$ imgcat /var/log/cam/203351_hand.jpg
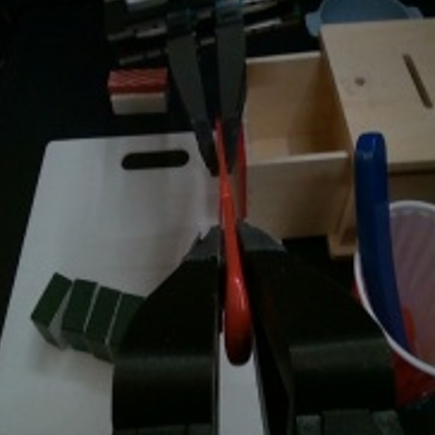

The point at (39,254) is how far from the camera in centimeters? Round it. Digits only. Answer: 35
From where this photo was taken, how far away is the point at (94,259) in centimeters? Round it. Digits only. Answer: 35
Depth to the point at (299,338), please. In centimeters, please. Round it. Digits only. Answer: 8
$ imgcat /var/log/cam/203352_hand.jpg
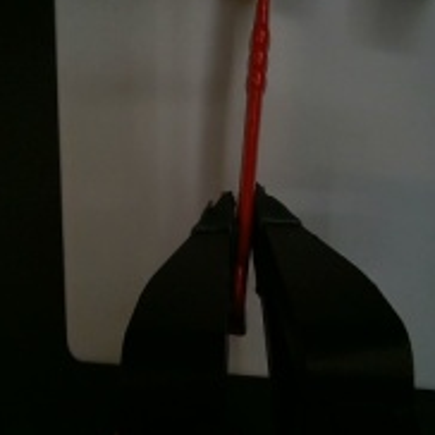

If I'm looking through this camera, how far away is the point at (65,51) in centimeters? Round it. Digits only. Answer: 16
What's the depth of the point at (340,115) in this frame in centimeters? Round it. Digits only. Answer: 15
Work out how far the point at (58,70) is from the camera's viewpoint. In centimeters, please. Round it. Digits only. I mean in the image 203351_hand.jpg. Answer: 46
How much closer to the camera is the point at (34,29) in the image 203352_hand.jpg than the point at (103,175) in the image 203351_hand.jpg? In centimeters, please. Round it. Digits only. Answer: 23
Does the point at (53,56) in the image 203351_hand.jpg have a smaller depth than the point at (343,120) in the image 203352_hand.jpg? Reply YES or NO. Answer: NO
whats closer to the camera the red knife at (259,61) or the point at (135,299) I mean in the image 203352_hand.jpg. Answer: red knife at (259,61)
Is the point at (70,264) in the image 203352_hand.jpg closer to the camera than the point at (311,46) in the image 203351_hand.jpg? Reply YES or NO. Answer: YES
